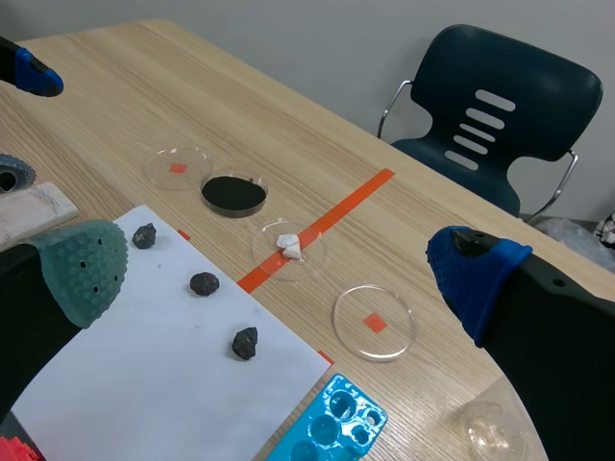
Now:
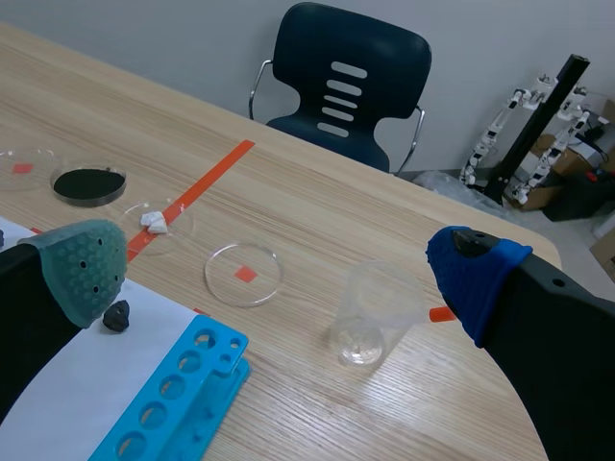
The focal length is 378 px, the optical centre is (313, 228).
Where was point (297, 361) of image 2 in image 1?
[421, 441]
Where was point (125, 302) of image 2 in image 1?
[255, 329]
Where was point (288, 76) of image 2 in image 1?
[426, 99]
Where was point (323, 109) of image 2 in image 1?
[455, 138]
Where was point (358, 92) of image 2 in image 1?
[500, 125]
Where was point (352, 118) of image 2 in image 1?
[486, 151]
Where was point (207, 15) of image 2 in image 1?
[354, 30]
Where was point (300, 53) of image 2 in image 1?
[444, 77]
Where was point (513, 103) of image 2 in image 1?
out of view
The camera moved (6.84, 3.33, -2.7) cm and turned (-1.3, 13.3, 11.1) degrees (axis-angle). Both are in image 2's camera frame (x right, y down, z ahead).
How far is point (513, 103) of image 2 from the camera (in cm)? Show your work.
In image 1: out of view, so can't triangulate
Estimated depth ≈ 160.0 cm
